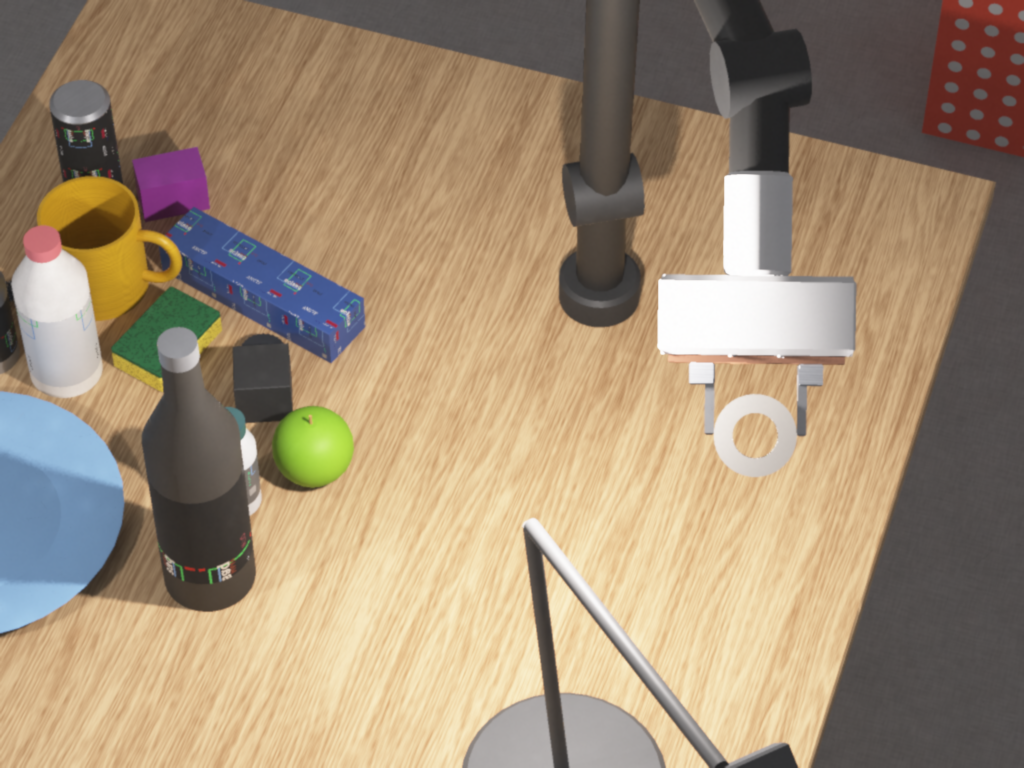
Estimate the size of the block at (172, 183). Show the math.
Physical span ≈ 6.1 cm
Opposite edges: (137, 191), (205, 177)
Span in the image = √((205 - 137)² + (191 - 177)²) = 69 px
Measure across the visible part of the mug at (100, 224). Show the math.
Physical span ≈ 11.9 cm
Opposite edges: (73, 179), (143, 296)
Span in the image = √((143 - 73)² + (296 - 179)²) = 136 px
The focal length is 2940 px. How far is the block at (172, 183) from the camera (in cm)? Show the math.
Distance = focal length × physical span / span in the image = 2940 × 6.1 / 69 = 259.9 cm
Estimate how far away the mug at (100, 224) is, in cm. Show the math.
Distance = focal length × physical span / span in the image = 2940 × 11.9 / 136 = 257.2 cm
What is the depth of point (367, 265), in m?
2.63
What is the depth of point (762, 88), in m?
2.04
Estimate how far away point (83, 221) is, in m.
2.61
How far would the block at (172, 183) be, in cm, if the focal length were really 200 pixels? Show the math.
Distance = focal length × physical span / span in the image = 200 × 6.1 / 69 = 17.7 cm
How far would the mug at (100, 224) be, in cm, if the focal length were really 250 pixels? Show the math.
Distance = focal length × physical span / span in the image = 250 × 11.9 / 136 = 21.9 cm
